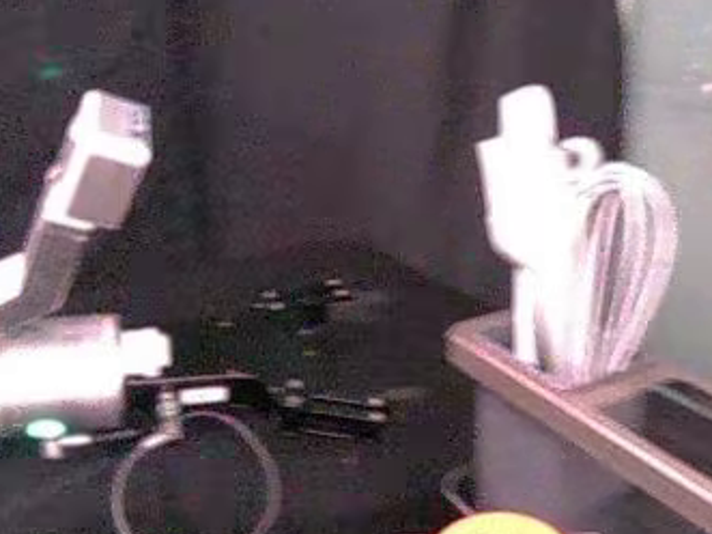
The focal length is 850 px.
What's the z-distance of the surface at (x=500, y=13) from the camera? Use a full sentence. -> Measured from the camera, the surface at (x=500, y=13) is 903 mm away.
Which one is more in the foreground, the surface at (x=592, y=472) or the surface at (x=654, y=352)? Use a full sentence. -> Between the surface at (x=592, y=472) and the surface at (x=654, y=352), the one more in the foreground is the surface at (x=592, y=472).
Depth-wise, which is further back, the surface at (x=321, y=476) or the surface at (x=379, y=270)? Use a full sentence. -> Out of the surface at (x=321, y=476) and the surface at (x=379, y=270), the one further from the camera is the surface at (x=379, y=270).
Are the camera and the surface at (x=1, y=326) separated by more than 210 mm? Answer yes or no. -> yes
